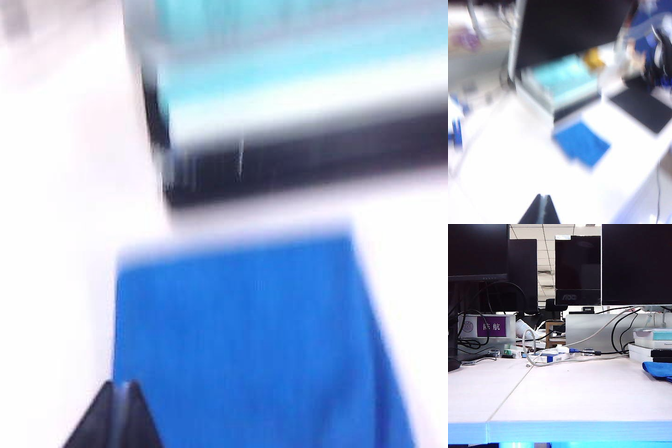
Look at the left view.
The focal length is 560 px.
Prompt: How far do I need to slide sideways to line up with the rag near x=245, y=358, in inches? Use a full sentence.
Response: The arm's lateral step to align the jaws with the rag near x=245, y=358 is 2.0 in to the right.

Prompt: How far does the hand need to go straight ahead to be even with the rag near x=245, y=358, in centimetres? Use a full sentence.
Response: The axial distance from the jaws to the rag near x=245, y=358 is 17.1 cm.

